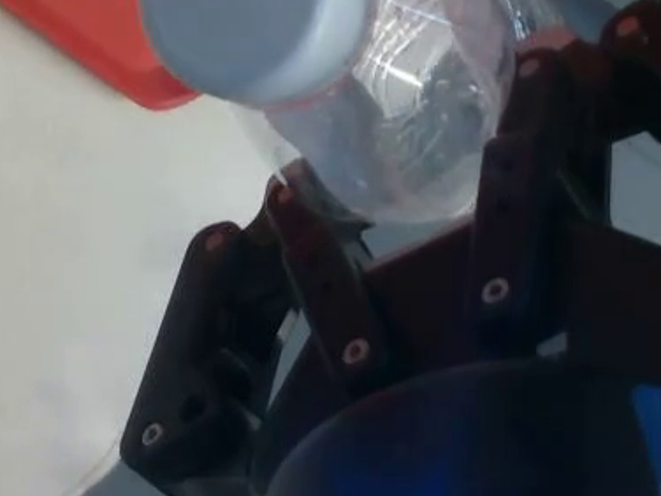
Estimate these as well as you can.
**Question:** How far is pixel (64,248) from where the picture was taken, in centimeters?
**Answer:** 54.1 centimeters

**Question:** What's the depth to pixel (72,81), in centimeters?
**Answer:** 46.8 centimeters

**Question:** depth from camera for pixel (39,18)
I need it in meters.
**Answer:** 0.408 meters

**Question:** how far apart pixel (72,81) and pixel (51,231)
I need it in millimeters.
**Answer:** 89 millimeters

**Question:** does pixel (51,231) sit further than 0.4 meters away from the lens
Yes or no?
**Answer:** Yes

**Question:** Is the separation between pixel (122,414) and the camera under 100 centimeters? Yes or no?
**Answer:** Yes

